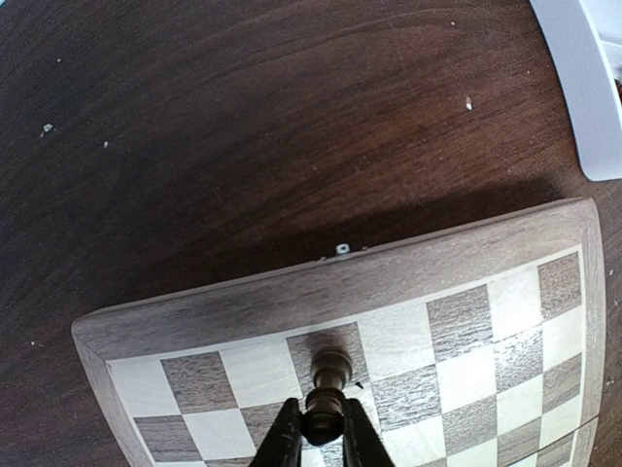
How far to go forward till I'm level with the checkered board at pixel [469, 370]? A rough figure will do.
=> about 4 centimetres
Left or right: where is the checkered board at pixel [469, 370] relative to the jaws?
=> right
